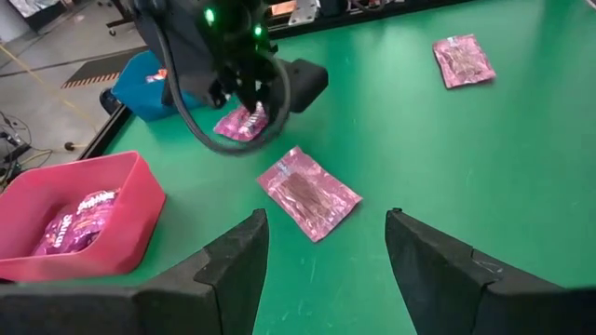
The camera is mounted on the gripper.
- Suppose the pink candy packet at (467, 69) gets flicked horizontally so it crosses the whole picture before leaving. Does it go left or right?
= left
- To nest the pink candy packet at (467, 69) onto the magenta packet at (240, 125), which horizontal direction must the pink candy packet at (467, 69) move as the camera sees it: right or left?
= left
